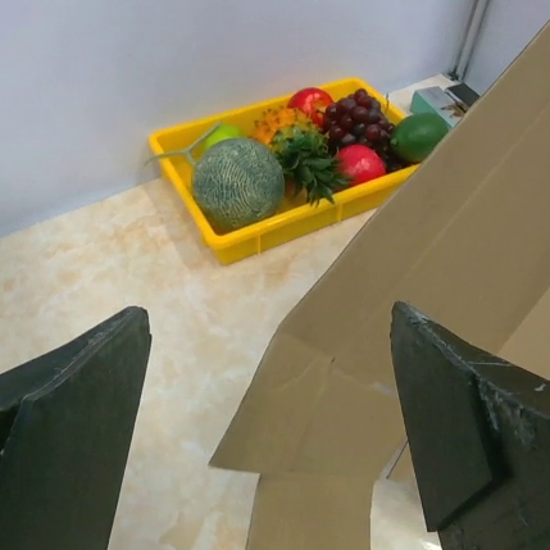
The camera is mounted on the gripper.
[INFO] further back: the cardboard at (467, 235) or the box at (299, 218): box
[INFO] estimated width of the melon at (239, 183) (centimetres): 11
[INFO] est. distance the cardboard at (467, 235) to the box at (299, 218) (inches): 15
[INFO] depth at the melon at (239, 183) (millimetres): 600
